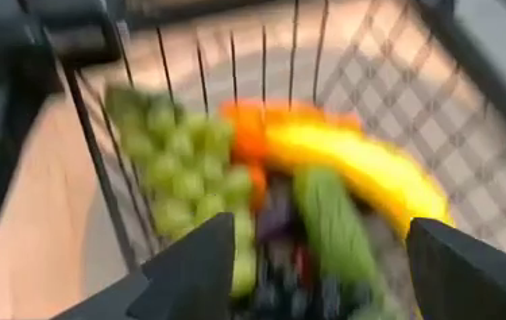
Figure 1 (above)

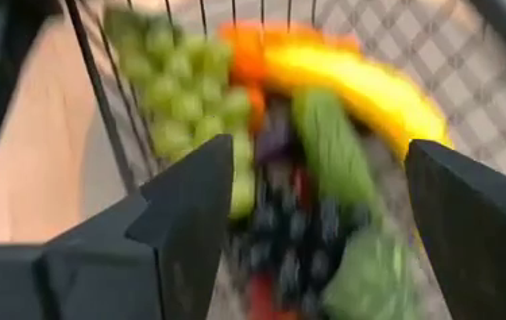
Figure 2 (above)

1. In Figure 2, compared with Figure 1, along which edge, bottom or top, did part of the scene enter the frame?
bottom
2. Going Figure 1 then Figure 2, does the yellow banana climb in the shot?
yes
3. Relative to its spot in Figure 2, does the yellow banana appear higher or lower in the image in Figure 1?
lower
